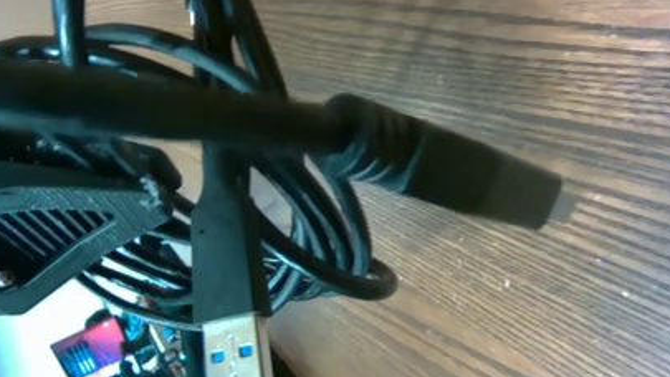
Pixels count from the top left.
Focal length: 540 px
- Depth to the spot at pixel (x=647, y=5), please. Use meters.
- Approx. 0.113 m
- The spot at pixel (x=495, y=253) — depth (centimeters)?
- Approx. 17.9 cm
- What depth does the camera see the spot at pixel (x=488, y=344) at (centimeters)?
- Approx. 20.2 cm
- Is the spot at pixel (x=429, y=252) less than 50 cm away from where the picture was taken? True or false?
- True
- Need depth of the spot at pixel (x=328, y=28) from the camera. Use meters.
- Approx. 0.215 m
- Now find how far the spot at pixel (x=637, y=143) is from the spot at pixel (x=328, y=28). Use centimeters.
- Approx. 12.6 cm
